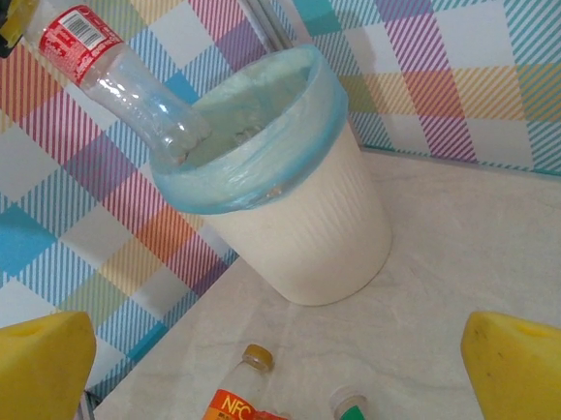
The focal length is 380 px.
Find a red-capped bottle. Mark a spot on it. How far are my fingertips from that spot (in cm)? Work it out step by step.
Where the fingertips would meet: at (278, 332), depth ≈ 9.3 cm
Red-capped bottle: at (112, 72), depth ≈ 34.1 cm
Ahead = object depth − fingertip depth = 34.1 − 9.3 = 24.8 cm
Right of the fingertips ≈ -14.5 cm
Down from the fingertips ≈ -14.0 cm
Total distance = √(ahead² + right² + down²) = √(24.8² + (-14.5)² + (-14.0)²) = 32.0 cm
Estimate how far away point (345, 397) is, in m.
0.41
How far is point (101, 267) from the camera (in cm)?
68.2
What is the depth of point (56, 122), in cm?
59.7
